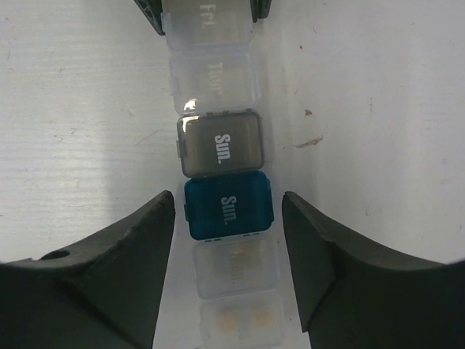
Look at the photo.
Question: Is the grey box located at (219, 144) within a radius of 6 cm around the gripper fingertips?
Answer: yes

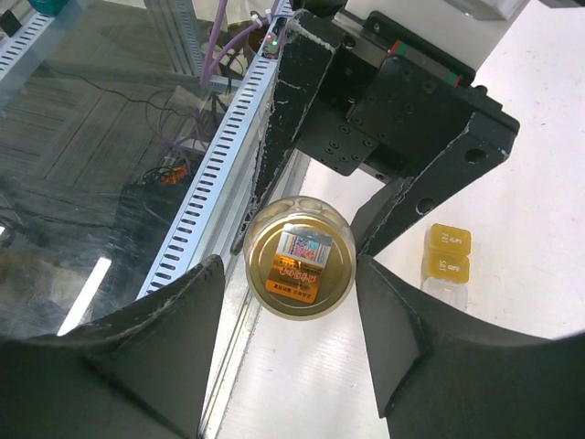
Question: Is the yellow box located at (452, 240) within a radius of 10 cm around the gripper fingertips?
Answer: no

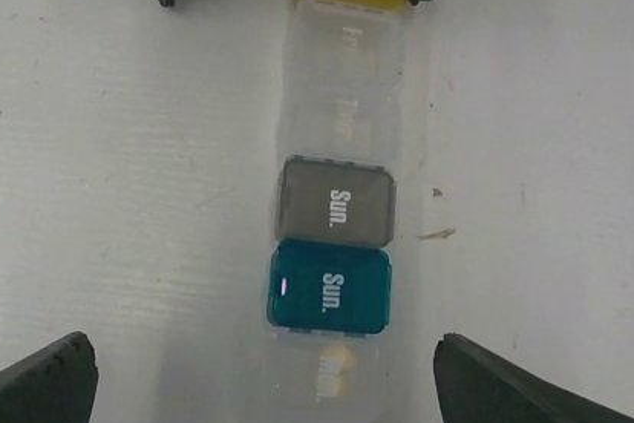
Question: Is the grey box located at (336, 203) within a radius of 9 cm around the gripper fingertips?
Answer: yes

